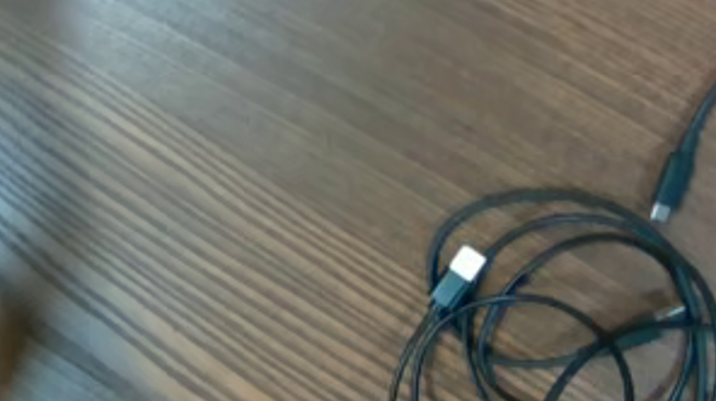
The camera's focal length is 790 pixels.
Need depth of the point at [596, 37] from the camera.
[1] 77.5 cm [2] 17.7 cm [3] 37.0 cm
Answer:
3
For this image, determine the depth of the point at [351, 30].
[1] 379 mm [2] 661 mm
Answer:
1
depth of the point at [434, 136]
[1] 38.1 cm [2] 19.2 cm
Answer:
1
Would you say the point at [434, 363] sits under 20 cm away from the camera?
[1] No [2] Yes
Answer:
1
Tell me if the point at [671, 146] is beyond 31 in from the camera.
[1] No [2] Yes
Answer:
1
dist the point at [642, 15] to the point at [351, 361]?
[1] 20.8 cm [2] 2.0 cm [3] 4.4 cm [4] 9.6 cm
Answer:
1
